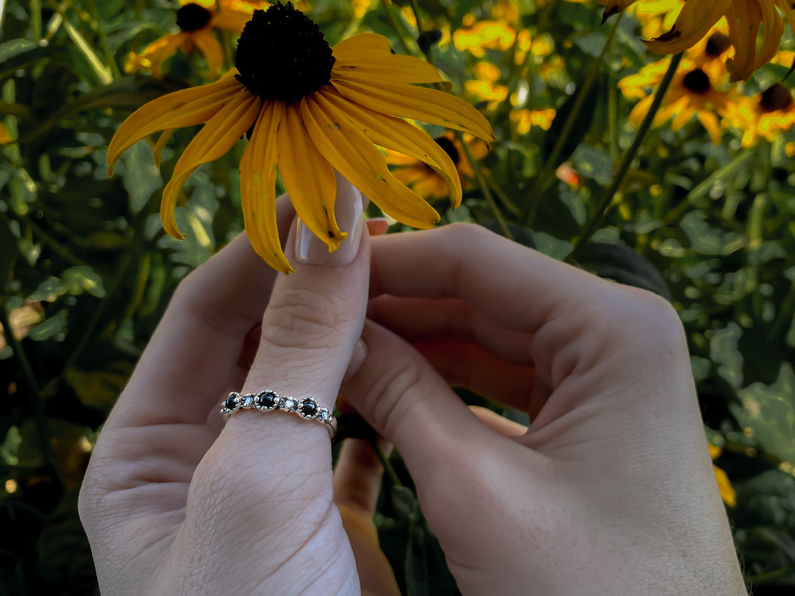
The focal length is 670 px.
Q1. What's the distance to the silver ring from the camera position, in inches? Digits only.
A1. 5.0

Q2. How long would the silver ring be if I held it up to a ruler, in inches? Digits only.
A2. 0.8

